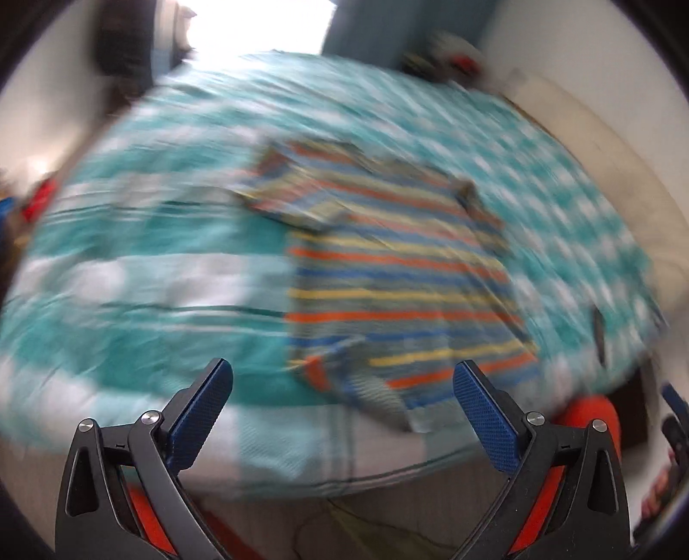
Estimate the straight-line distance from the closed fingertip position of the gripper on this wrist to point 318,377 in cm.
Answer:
11.4

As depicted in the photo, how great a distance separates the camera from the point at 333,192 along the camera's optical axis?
1.282ft

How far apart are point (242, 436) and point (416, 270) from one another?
278 mm

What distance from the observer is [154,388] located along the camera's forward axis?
0.19m

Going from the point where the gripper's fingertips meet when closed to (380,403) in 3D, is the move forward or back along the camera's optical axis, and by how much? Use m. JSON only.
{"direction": "forward", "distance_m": 0.097}

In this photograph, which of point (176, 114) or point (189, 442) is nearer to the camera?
point (189, 442)

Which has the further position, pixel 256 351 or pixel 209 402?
pixel 256 351

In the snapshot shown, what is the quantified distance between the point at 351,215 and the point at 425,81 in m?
1.60

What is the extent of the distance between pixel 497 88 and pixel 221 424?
232.7 centimetres

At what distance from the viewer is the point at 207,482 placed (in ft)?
0.53

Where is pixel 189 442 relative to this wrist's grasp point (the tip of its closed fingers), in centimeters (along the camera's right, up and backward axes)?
(-5.2, -1.9, 6.2)

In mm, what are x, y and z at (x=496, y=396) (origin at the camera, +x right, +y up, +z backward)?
(56, -40, -78)

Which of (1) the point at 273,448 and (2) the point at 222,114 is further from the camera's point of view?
(2) the point at 222,114

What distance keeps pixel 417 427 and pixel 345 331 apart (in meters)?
0.12

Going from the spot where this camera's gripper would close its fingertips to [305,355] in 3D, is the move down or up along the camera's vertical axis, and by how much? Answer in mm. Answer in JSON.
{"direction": "down", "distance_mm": 31}

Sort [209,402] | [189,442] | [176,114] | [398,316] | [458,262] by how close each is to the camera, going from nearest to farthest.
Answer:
[189,442]
[209,402]
[398,316]
[458,262]
[176,114]

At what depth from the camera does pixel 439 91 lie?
1.18m

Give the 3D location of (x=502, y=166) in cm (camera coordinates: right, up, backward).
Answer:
(55.9, 41.3, -73.1)

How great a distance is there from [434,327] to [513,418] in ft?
0.78

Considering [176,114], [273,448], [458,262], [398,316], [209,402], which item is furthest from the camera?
[176,114]

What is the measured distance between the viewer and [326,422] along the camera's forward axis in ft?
0.70

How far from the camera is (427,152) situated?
0.58 metres

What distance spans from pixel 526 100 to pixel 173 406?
6.655 feet

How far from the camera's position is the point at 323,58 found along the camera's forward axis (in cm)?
101.6

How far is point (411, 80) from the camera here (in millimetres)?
1158

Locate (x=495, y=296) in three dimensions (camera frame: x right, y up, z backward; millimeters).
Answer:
(232, -17, -353)

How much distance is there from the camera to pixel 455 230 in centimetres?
42.1
